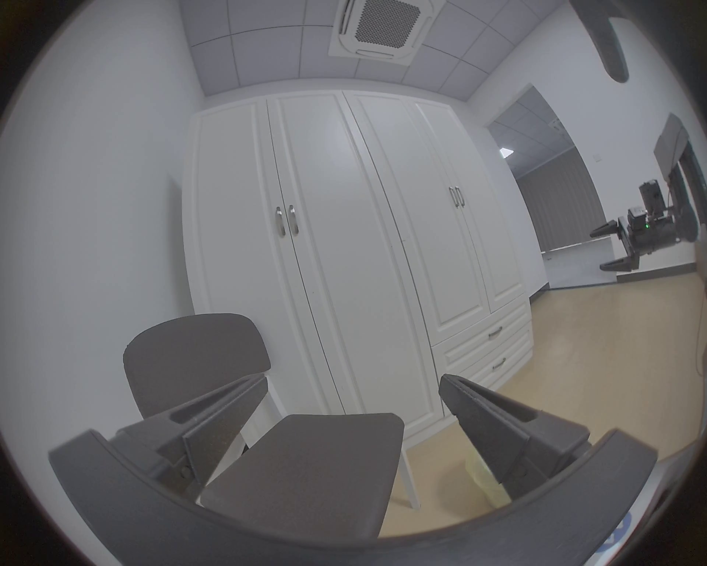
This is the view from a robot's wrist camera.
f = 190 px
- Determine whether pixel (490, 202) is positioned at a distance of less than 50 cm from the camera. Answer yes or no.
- No
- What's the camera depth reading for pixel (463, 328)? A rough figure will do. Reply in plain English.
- About 77 cm.
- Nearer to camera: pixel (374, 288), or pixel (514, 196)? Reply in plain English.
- pixel (374, 288)
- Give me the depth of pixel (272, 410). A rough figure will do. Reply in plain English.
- Estimated at 56 cm.
